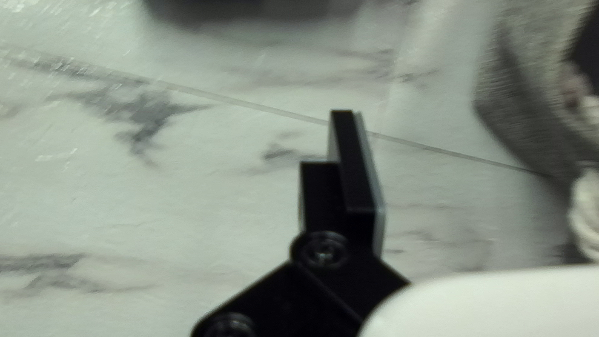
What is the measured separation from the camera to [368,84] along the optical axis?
0.414 metres

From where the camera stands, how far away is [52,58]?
39.8 centimetres

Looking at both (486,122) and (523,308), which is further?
(486,122)

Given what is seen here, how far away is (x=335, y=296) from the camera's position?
3.88 inches

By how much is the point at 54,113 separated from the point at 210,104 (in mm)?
100

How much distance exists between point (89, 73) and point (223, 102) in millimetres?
88

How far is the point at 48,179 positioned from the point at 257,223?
13.8 centimetres

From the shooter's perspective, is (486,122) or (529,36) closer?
(529,36)

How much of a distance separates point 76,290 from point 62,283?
0.034 feet

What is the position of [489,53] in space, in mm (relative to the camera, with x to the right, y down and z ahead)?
(114, -70, 389)

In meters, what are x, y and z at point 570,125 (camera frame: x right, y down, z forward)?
(0.128, -0.021, 0.308)

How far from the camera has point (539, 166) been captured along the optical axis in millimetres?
415

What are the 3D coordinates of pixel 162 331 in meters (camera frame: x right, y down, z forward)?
(-0.090, 0.105, 0.419)

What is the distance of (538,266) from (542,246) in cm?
1.3

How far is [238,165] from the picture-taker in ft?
1.355

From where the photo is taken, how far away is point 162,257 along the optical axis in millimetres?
415

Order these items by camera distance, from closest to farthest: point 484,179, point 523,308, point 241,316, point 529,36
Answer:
1. point 523,308
2. point 241,316
3. point 529,36
4. point 484,179

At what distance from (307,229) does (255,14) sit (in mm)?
312

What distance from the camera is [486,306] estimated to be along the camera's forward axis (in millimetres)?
78

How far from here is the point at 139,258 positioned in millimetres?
414

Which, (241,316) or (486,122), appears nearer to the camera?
(241,316)

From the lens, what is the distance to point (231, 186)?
0.414m

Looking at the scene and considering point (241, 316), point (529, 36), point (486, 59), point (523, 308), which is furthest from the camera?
point (486, 59)
